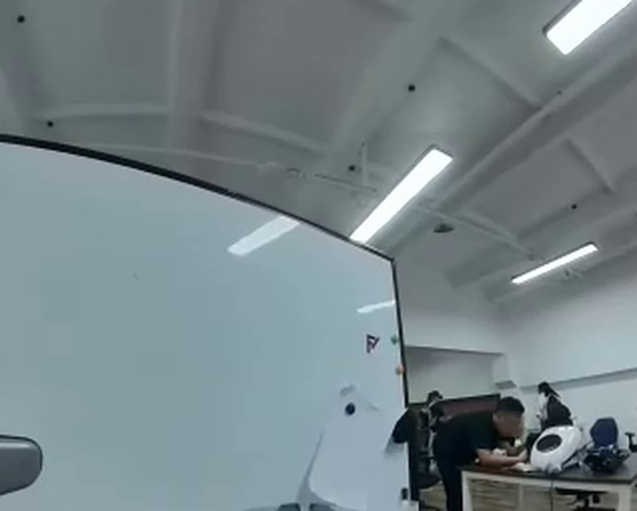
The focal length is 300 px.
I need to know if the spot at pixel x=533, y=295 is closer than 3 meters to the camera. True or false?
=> false
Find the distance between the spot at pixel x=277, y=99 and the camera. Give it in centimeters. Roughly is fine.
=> Roughly 284 centimeters.
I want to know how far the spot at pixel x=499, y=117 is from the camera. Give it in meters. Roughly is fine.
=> Close to 2.81 meters.
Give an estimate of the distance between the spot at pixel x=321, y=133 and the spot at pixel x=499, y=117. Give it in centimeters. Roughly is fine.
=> It's about 174 centimeters.
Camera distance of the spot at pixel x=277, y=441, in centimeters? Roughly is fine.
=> Approximately 55 centimeters.
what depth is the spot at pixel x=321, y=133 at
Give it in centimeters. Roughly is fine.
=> It's about 317 centimeters away.
